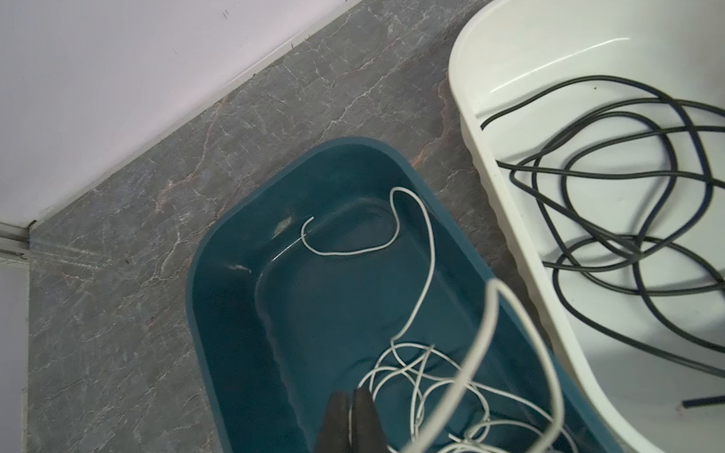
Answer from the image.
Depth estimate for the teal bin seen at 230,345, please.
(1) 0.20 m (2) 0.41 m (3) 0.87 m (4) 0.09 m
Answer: 1
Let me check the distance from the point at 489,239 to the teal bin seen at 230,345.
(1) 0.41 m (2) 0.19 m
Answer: 2
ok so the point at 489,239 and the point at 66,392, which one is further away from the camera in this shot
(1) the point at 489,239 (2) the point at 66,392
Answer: 2
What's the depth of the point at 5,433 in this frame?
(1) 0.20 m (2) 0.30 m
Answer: 2
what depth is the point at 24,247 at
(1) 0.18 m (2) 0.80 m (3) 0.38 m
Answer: 3
